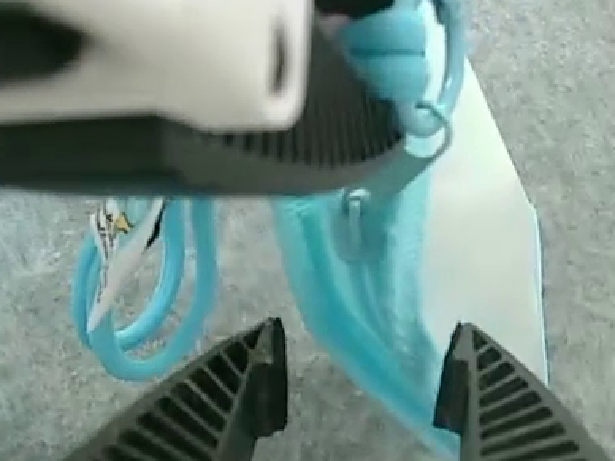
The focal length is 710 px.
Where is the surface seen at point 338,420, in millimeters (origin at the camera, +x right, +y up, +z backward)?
(11, -69, -262)

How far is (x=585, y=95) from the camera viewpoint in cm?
36.8

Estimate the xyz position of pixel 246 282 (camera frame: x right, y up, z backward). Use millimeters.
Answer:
(-23, -20, -277)

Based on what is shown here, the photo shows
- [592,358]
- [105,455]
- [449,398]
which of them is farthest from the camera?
[592,358]

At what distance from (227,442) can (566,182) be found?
0.279 m

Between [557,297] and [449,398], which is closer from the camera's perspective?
[449,398]

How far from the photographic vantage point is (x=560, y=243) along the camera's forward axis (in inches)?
12.69

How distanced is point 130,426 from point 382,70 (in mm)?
61

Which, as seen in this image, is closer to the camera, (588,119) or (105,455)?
(105,455)

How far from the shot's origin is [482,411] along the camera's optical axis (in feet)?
0.348

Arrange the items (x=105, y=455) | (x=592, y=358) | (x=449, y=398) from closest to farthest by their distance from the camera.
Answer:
(x=105, y=455) < (x=449, y=398) < (x=592, y=358)

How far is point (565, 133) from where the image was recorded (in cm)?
35.3

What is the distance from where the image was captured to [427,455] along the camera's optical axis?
0.868 feet

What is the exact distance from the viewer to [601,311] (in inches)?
12.29

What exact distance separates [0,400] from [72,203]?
74 mm

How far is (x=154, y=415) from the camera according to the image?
10.5 centimetres

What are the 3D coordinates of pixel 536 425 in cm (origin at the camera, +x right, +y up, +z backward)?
(3.3, -2.8, -10.2)

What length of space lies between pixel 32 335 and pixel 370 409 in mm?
122

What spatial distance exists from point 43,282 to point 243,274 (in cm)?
7.1

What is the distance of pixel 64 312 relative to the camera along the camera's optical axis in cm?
25.5

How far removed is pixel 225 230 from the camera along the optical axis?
0.284m

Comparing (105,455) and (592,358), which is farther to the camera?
(592,358)
